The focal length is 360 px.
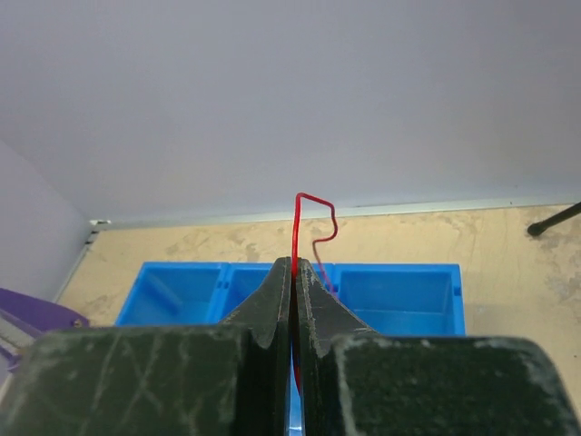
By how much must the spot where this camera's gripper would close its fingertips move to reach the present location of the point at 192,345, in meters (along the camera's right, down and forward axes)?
(-0.008, -0.007, -0.117)

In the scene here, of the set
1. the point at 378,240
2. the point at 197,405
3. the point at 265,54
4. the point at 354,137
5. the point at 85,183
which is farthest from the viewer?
the point at 85,183

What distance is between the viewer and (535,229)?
1.746 ft

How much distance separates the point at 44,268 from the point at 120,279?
0.645ft

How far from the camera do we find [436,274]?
42.9 centimetres

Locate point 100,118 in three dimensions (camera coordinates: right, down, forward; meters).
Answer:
(-0.345, -0.183, 0.618)

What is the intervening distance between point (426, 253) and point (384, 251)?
6.6 centimetres

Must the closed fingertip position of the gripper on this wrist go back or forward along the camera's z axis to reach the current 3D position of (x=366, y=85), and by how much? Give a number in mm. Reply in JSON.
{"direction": "forward", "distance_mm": 352}

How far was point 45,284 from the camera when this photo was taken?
75.5 centimetres

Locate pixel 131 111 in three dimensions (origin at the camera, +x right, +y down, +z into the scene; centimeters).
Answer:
(-28.0, -18.9, 59.6)

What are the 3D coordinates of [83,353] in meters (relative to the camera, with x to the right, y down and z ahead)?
(-0.019, 0.012, 0.032)

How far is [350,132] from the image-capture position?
56.3 cm

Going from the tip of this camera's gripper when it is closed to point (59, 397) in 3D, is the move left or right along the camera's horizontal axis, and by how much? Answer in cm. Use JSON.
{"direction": "left", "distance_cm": 1.9}

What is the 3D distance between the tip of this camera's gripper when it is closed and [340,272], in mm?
317

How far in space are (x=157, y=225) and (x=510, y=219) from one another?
27.02 inches

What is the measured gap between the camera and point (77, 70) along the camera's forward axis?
55.2cm

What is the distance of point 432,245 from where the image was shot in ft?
1.893

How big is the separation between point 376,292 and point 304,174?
258 mm

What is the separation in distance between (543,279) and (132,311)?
0.591 m

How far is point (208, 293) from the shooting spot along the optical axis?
58.5cm

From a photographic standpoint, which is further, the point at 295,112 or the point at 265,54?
the point at 295,112

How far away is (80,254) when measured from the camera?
0.784 m

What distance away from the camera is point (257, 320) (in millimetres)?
83

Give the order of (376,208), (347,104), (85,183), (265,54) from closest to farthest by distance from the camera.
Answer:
(265,54), (347,104), (376,208), (85,183)

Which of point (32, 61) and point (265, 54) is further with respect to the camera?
point (32, 61)

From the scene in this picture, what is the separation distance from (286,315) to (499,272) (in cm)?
52.8
